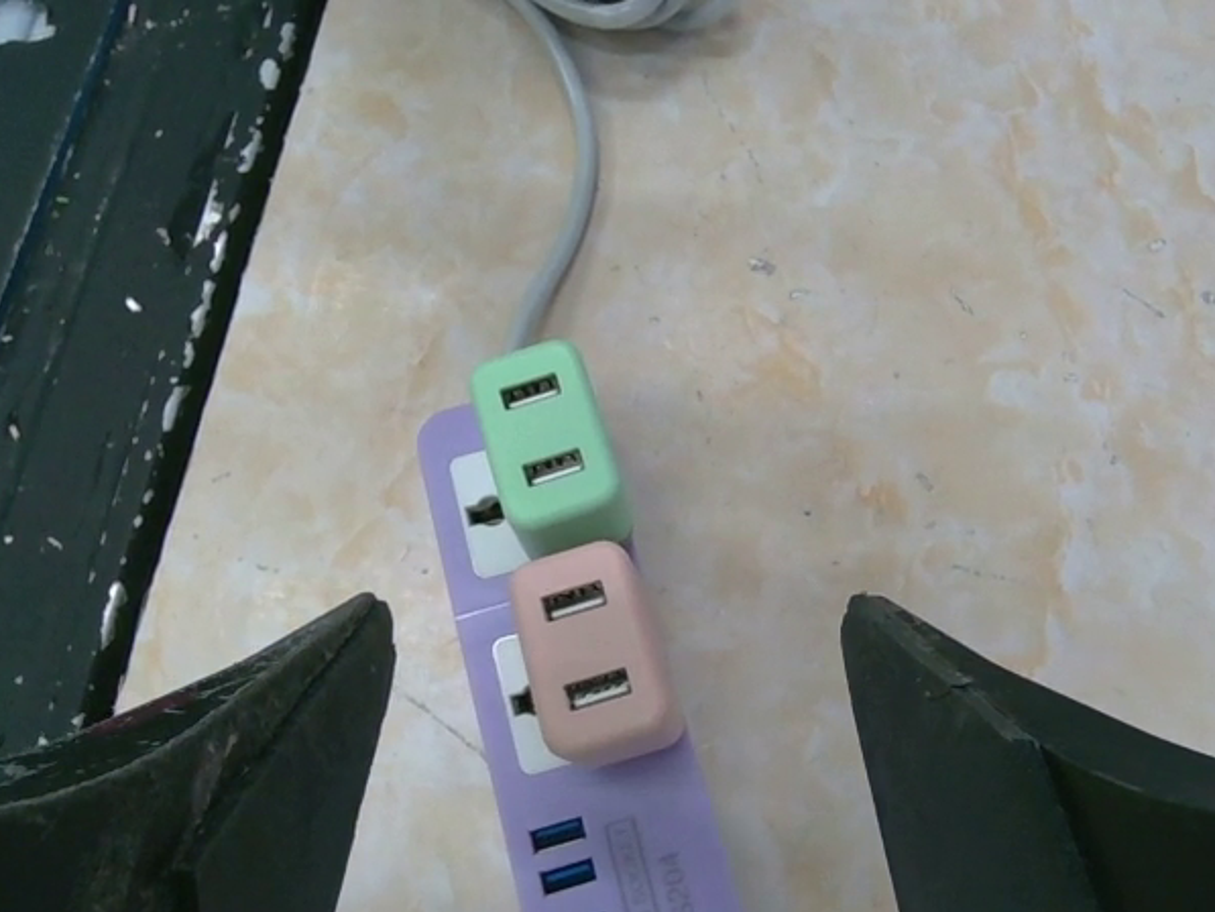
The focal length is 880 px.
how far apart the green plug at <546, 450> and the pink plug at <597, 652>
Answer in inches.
I get 1.7 in.
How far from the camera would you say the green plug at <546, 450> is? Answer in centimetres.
The green plug at <546, 450> sits about 18.4 cm away.
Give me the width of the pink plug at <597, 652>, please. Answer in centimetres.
My estimate is 2.6 cm.
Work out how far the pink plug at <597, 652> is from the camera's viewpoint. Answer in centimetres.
Somewhere near 17.0 cm.
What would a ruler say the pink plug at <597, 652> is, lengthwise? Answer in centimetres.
4.2 cm, roughly.
